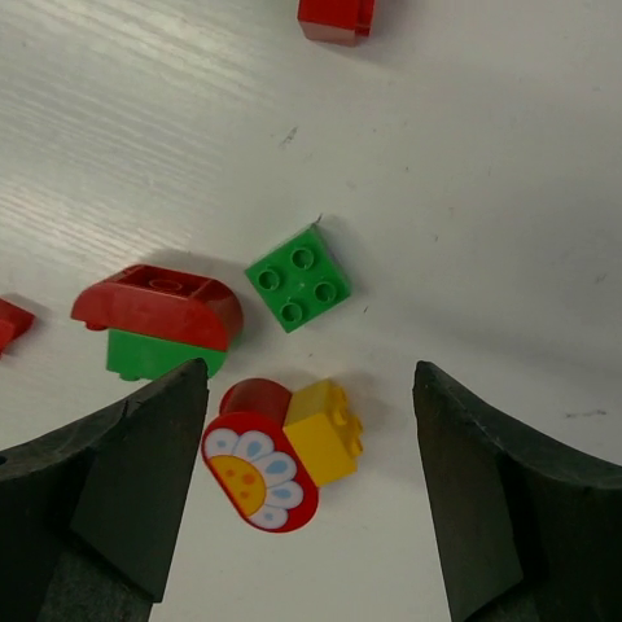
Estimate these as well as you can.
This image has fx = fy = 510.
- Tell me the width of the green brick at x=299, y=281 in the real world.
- 3.2 cm.
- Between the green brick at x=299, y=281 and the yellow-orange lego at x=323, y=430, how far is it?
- 6.2 cm.
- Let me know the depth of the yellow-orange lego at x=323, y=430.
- 20.9 cm.
